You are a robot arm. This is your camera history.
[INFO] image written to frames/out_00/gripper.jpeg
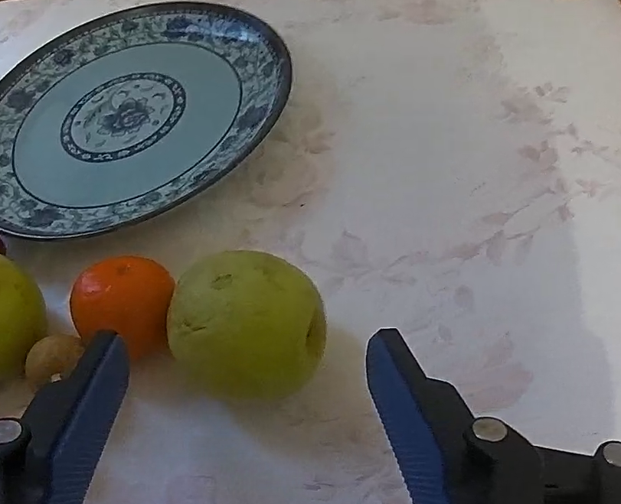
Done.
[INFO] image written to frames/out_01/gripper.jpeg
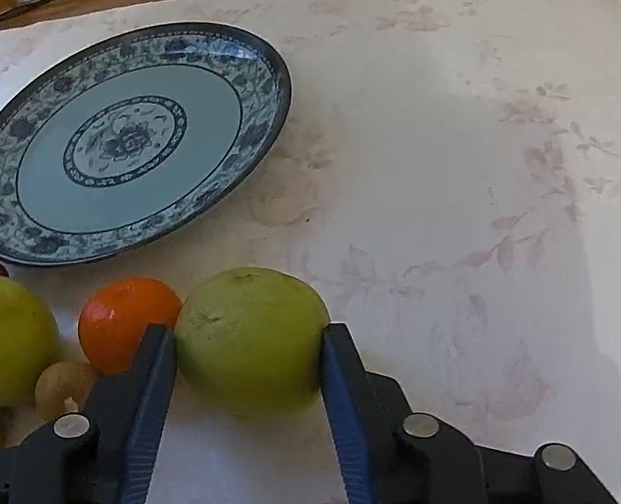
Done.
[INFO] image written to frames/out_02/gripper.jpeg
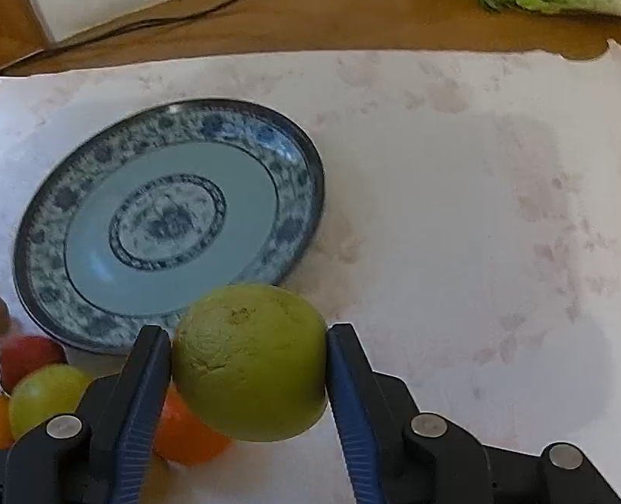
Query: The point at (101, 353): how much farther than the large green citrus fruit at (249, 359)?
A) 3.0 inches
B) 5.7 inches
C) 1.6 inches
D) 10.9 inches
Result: A
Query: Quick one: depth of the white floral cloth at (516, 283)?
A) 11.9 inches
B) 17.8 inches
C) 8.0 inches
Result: C
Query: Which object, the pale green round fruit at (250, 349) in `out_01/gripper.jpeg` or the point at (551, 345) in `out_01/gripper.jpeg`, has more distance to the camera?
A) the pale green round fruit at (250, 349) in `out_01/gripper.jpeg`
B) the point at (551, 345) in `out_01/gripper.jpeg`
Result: B
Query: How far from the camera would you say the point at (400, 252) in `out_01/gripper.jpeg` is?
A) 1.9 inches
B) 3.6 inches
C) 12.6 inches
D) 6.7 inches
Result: D
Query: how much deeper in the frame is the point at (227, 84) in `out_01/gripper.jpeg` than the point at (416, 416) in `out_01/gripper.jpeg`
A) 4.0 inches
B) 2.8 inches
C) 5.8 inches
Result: C
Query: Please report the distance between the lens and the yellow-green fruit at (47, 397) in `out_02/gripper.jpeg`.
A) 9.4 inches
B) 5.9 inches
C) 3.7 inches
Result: B
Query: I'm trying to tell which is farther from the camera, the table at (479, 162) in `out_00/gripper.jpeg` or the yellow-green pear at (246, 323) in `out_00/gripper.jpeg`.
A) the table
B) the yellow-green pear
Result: A
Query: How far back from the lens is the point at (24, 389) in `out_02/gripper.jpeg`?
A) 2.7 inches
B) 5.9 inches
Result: B
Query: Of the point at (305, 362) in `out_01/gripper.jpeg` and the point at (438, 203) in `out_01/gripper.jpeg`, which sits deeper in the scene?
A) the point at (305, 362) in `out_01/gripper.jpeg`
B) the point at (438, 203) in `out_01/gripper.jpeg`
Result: B
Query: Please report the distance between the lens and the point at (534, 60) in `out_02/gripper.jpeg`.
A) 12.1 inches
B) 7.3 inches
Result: A
